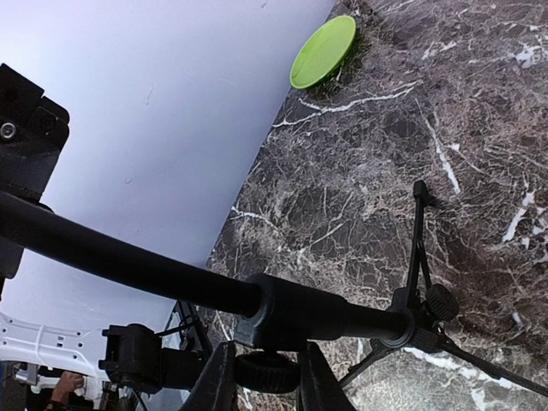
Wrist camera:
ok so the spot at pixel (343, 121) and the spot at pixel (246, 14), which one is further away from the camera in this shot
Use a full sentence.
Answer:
Of the spot at pixel (343, 121) and the spot at pixel (246, 14), the one sitting further away is the spot at pixel (246, 14).
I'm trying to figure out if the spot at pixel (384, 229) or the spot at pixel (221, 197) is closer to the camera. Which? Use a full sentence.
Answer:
Of the spot at pixel (384, 229) and the spot at pixel (221, 197), the camera is closer to the spot at pixel (384, 229).
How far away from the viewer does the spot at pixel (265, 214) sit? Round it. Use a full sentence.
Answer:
The depth at the spot at pixel (265, 214) is 42cm.
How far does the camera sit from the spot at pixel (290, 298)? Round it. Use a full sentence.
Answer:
The spot at pixel (290, 298) sits 8cm from the camera.
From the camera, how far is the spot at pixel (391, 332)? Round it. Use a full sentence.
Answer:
The distance from the camera to the spot at pixel (391, 332) comes out to 12cm.
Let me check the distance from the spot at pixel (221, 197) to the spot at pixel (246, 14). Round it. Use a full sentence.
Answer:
The distance from the spot at pixel (221, 197) to the spot at pixel (246, 14) is 36cm.
